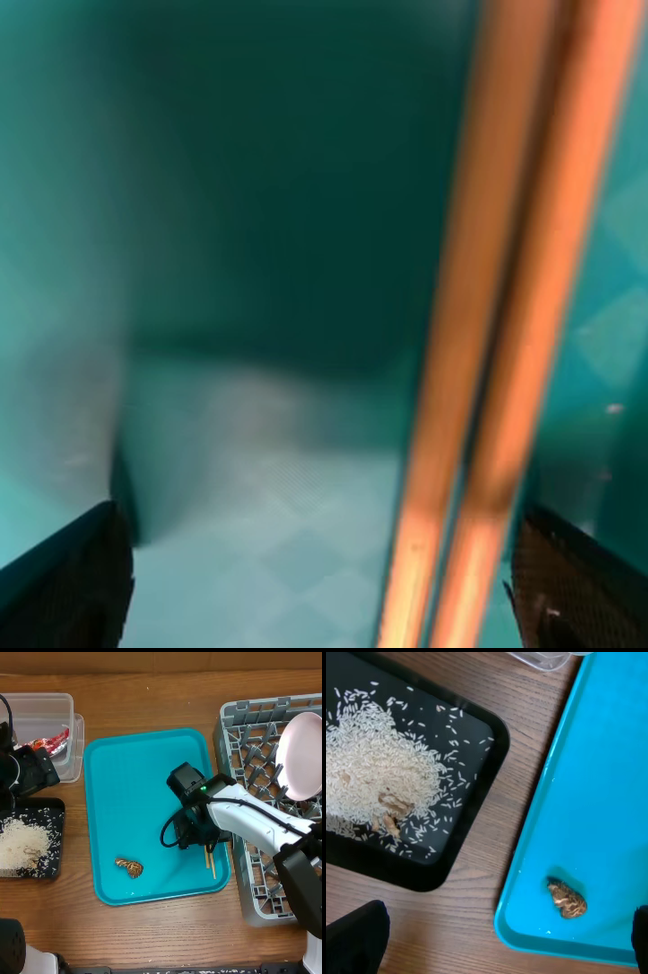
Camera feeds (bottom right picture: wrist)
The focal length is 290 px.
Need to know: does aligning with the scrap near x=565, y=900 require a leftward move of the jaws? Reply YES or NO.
NO

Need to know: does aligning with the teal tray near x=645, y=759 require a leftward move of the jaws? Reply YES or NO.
NO

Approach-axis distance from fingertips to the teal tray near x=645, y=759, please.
0.243 meters

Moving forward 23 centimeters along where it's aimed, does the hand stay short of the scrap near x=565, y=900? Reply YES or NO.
NO

